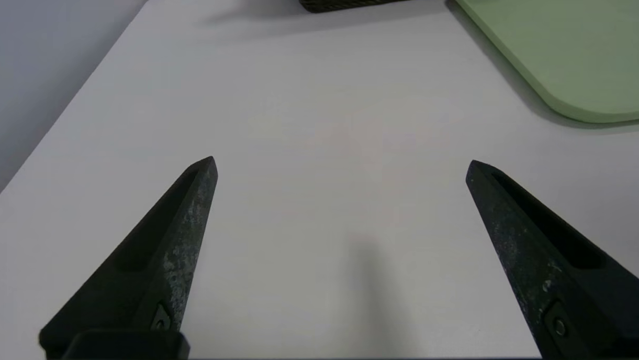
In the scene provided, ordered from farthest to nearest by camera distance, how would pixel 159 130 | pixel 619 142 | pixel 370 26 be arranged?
pixel 370 26
pixel 159 130
pixel 619 142

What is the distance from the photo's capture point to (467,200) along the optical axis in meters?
0.21

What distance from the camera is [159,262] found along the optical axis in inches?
2.96

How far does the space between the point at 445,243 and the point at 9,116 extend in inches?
15.41

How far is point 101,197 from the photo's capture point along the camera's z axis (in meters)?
0.24

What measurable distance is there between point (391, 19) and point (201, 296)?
1.143 feet

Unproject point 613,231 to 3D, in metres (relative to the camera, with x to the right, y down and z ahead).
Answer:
(0.158, 0.028, 0.182)

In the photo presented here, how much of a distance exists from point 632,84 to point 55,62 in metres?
0.54

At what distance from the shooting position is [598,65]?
279 mm

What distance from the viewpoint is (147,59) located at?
0.39 meters

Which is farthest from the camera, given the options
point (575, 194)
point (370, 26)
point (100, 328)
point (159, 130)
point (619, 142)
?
point (370, 26)

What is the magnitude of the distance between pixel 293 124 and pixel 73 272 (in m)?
0.18

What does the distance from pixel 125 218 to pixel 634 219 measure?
30.7 centimetres

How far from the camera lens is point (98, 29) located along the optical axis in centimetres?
42.9

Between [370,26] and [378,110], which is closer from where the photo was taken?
[378,110]

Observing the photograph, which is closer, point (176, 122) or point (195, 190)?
point (195, 190)

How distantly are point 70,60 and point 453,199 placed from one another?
1.441 ft

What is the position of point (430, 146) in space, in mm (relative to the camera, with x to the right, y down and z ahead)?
(79, -24, 240)

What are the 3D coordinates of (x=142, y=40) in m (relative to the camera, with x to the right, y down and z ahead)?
(-0.228, -0.180, 0.428)

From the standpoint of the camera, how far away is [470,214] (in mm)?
199

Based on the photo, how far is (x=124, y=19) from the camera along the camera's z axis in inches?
18.93

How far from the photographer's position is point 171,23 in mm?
452

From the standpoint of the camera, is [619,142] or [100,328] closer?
[100,328]
